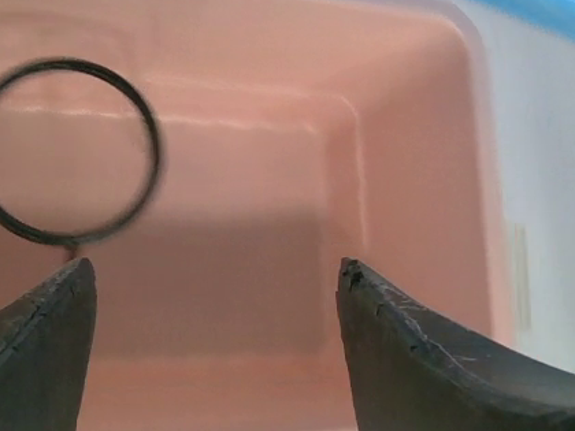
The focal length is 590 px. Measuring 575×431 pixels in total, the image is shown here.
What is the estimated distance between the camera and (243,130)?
404 millimetres

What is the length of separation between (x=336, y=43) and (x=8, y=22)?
164 millimetres

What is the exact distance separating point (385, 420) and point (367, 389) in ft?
0.04

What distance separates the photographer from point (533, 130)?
0.50 m

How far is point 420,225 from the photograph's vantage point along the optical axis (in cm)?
33.5

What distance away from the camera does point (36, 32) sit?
0.893 feet

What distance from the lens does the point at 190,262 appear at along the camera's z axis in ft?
1.24

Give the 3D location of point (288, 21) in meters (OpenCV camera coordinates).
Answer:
(0.000, -0.095, 0.286)

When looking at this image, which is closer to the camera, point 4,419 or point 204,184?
point 4,419

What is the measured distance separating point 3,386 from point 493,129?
10.63 inches

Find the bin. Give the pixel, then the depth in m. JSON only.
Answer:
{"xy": [405, 148], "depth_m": 0.348}

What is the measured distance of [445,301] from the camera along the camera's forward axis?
314 mm

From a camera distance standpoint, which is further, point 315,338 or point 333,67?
point 315,338

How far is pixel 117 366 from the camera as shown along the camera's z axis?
352 millimetres

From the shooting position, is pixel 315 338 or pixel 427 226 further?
pixel 315 338

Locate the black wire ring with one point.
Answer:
(66,63)

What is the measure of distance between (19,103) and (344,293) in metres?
0.28

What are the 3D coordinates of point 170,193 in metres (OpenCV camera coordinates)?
(-0.077, -0.015, 0.380)

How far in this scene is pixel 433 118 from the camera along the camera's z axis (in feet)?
1.06
